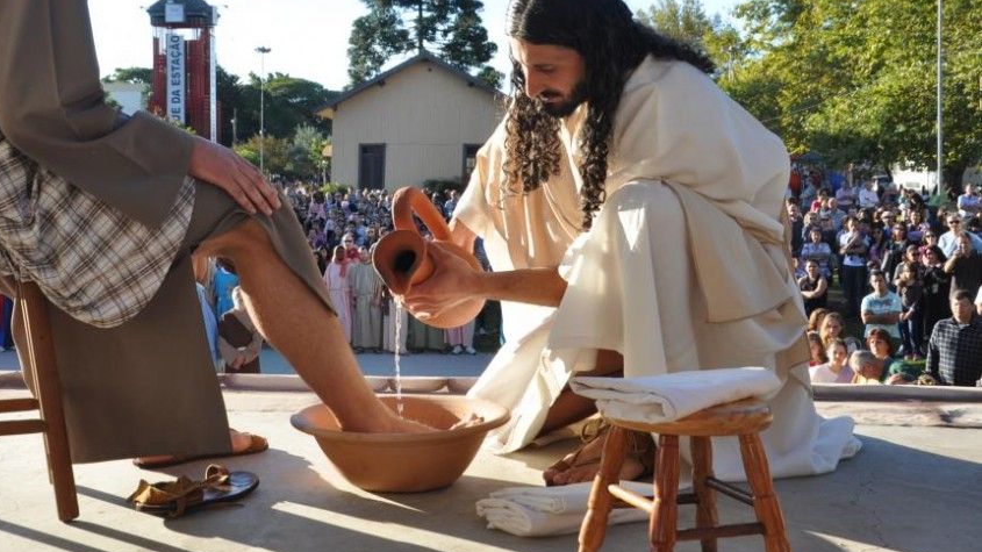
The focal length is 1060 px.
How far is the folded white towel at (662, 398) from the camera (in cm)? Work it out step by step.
Edge pixels: (574, 392), (780, 380)
Actual size ~ 36.3 cm
Size in pixels = sqrt((780 - 574)**2 + (392 - 380)**2) = 206 px
Depth = focal length * actual size / size in pixels = 1060 * 36.3 / 206 = 186.8 cm
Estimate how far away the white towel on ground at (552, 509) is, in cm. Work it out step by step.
Edge pixels: (476, 502), (651, 493)
Actual size ~ 38.6 cm
Size in pixels = sqrt((651 - 476)**2 + (502 - 493)**2) = 175 px
Depth = focal length * actual size / size in pixels = 1060 * 38.6 / 175 = 233.8 cm
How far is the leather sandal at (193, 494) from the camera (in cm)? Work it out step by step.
Edge pixels: (128, 505), (257, 477)
Actual size ~ 31.6 cm
Size in pixels = sqrt((257 - 128)**2 + (505 - 477)**2) = 132 px
Depth = focal length * actual size / size in pixels = 1060 * 31.6 / 132 = 253.8 cm
